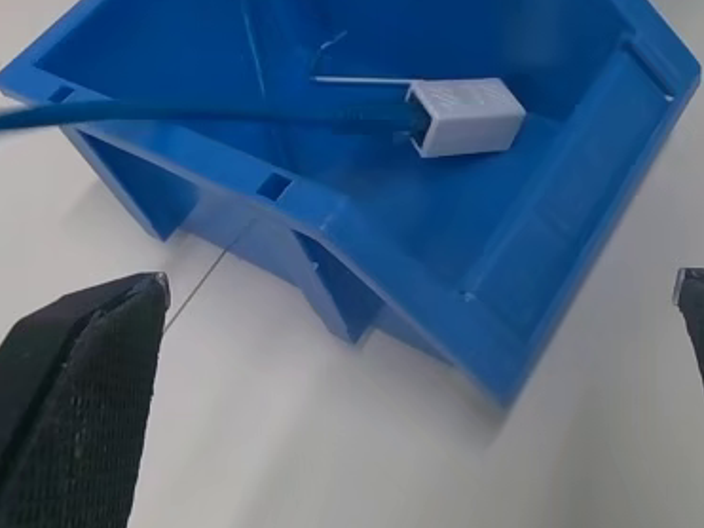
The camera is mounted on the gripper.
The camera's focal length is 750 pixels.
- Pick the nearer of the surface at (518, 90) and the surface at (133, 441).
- the surface at (133, 441)
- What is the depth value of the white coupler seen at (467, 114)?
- It's roughly 24.6 cm from the lens.
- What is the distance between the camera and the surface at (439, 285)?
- Looks like 17.5 cm.
